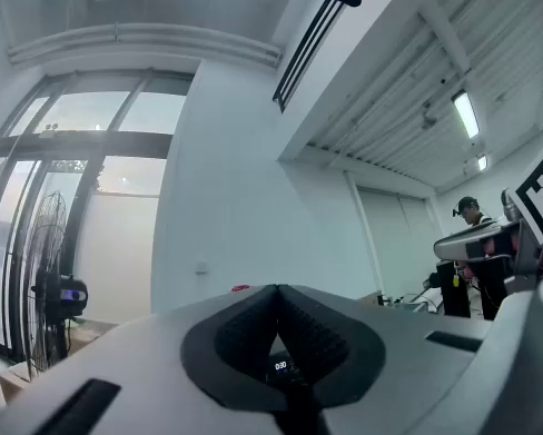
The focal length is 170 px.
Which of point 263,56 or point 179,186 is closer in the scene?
point 179,186

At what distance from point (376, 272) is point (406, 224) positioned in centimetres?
196.3

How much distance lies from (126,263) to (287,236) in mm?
1628

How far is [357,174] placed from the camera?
2.492 meters

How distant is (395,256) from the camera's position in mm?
2588

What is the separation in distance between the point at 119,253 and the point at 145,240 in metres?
0.295

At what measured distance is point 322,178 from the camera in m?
2.189

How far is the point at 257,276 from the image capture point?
1459mm

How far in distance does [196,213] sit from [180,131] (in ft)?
3.241

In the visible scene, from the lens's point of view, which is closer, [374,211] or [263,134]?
[263,134]

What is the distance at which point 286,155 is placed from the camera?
75.78 inches

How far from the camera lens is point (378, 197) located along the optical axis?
2938 millimetres

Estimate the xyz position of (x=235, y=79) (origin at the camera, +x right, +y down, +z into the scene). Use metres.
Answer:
(-0.613, -2.281, 2.253)

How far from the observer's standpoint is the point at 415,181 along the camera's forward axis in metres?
3.425

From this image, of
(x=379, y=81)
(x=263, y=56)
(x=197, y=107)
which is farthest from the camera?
(x=263, y=56)

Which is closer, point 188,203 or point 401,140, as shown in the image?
point 188,203

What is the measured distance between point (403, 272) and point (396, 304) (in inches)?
45.15

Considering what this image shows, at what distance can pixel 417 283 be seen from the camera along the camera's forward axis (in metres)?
2.675

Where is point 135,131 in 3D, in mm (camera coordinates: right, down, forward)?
(-1748, -1061, 1649)

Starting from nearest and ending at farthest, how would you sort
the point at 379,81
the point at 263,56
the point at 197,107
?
1. the point at 379,81
2. the point at 197,107
3. the point at 263,56

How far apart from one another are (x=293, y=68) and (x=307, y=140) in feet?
4.304

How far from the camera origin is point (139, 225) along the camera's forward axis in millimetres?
1476

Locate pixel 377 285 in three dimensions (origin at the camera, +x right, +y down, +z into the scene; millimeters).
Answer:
(1410, 929, 1968)
